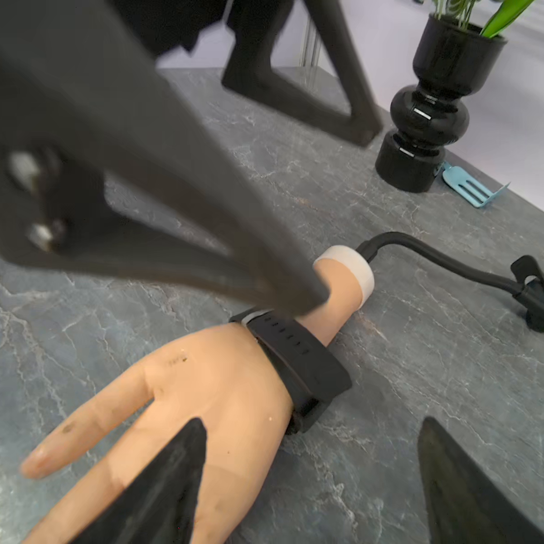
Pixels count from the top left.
the black vase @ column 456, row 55 L-R distance from jaws (mm; use signs: + is left) ... -157
Up/down (gripper camera) from the tool axis to the black vase ... up
